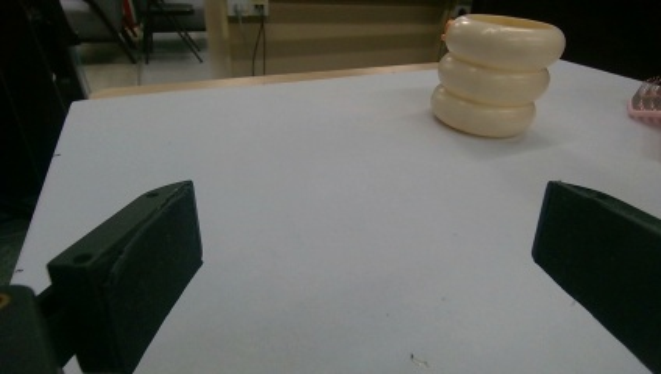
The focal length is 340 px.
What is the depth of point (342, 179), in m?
0.259
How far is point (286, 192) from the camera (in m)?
0.242
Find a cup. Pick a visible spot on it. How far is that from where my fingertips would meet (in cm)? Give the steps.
Where the fingertips would meet: pixel (360, 192), depth ≈ 11.2 cm
Cup: pixel (499, 74), depth ≈ 29.8 cm
Forward = object depth − fingertip depth = 29.8 − 11.2 = 18.6 cm
Right of the fingertips ≈ 14.0 cm
Down from the fingertips ≈ -10.2 cm
Total distance = √(forward² + right² + down²) = √(18.6² + 14.0² + (-10.2)²) = 25.4 cm
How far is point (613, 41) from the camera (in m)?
0.974
